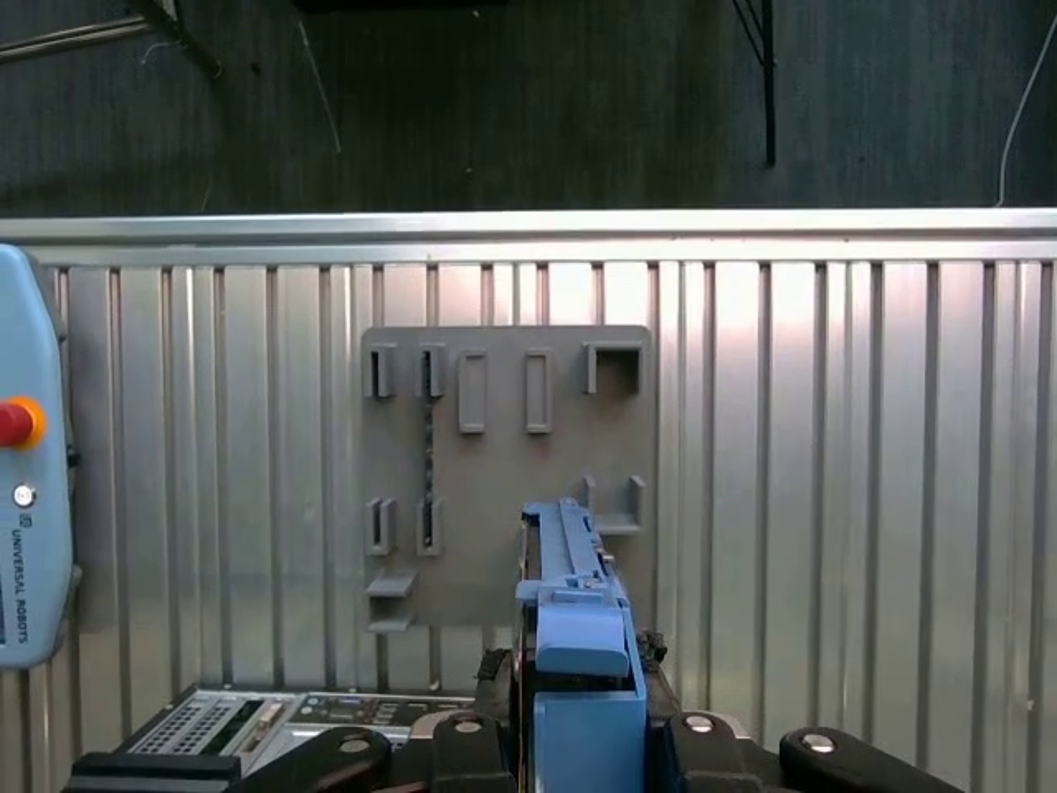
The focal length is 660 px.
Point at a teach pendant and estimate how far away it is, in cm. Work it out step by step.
Location: (23, 481)
Edge pixels: (37, 270), (37, 664)
Apparent size = 664 − 270 = 394 px
Real size ≈ 27.4 cm
Distance from the camera = focal length × real size / apparent size = 660 × 27.4 / 394 = 45.9 cm
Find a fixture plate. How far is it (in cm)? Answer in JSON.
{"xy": [496, 461], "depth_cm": 46.4}
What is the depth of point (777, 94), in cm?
124.9
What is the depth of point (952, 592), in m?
0.468
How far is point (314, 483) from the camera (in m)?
0.479
